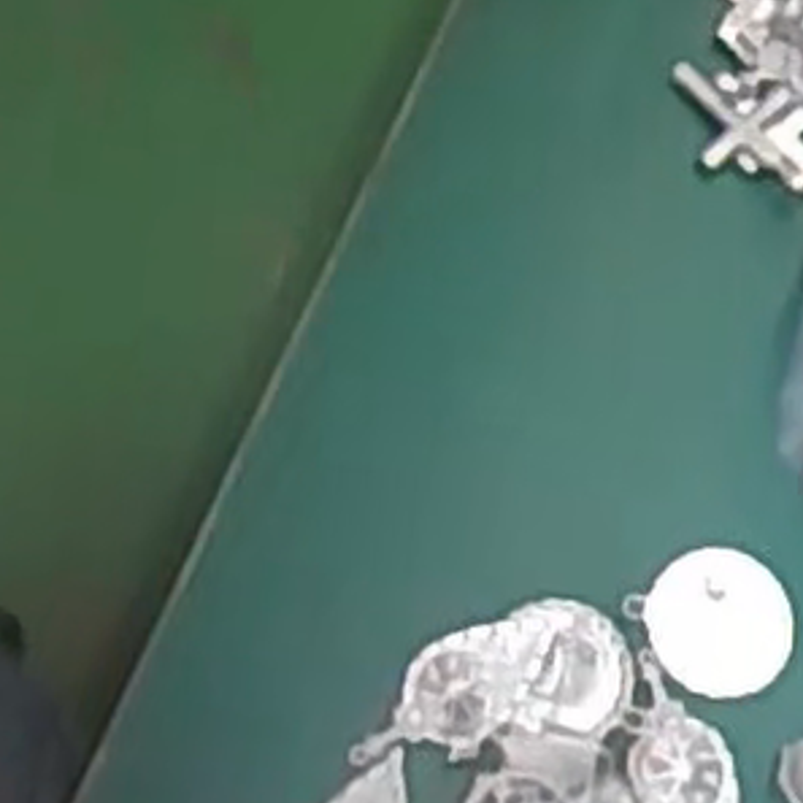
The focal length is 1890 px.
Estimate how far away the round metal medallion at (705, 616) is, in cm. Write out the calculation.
Opposite edges: (635, 616), (795, 617)
Physical span ≈ 4.2 cm
Apparent span = √((795 − 635)² + (617 − 616)²) = 160 px
Depth = focal length × physical span / apparent span = 1890 × 4.2 / 160 = 49.6 cm
